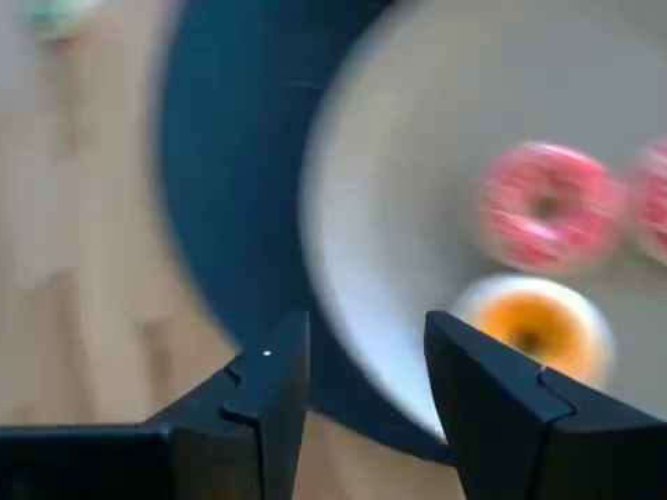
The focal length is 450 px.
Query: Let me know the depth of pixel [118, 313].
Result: 10.0 in
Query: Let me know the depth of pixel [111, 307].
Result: 10.2 in
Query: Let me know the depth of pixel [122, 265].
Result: 10.3 in
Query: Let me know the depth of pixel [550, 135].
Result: 7.2 in
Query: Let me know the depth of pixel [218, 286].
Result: 9.2 in
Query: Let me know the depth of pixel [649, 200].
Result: 5.9 in
